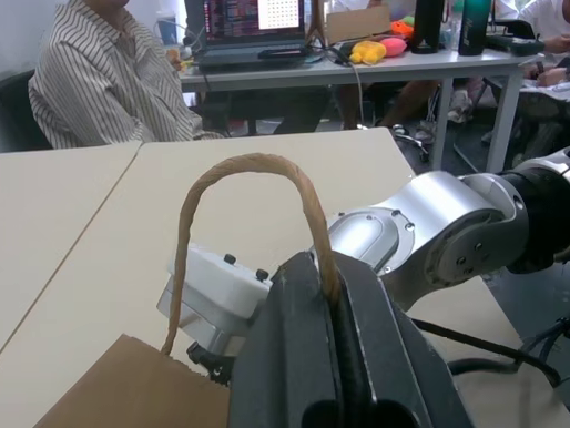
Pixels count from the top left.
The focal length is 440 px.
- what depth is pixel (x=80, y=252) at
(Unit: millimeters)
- 476 mm
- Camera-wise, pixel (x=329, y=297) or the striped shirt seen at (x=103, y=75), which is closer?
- pixel (x=329, y=297)
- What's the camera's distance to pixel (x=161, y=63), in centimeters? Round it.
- 103 cm
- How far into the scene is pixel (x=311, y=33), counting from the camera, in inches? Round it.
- 53 in
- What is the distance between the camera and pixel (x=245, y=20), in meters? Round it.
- 1.30 m
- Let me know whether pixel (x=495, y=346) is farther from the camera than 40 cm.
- no
